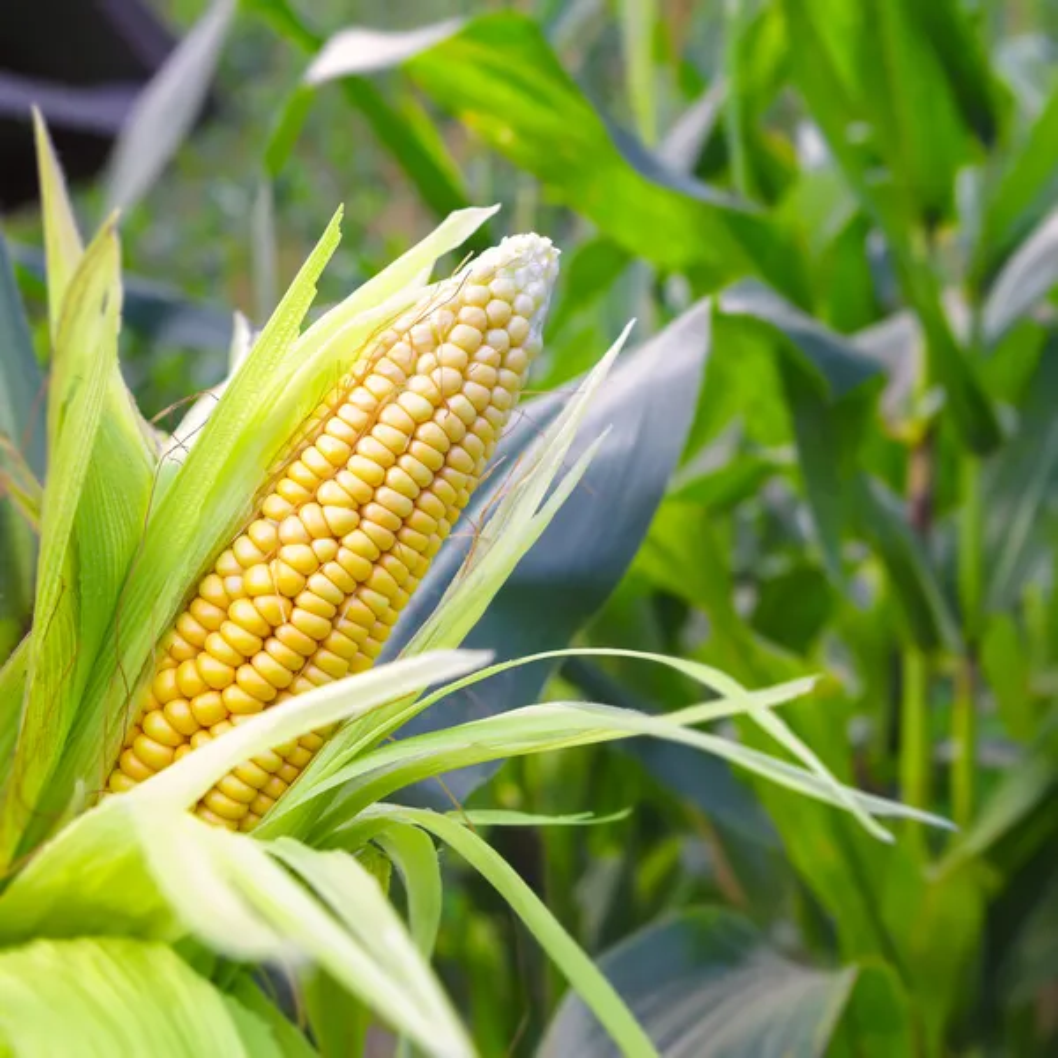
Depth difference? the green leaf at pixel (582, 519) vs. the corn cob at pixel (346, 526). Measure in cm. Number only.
10.7
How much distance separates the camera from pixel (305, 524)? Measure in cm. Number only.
45.7
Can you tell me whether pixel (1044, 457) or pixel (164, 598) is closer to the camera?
pixel (164, 598)
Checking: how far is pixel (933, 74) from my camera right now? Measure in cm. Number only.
79.3
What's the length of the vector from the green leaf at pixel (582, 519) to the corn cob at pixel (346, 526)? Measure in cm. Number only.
12.2
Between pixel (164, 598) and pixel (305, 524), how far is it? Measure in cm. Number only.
3.9
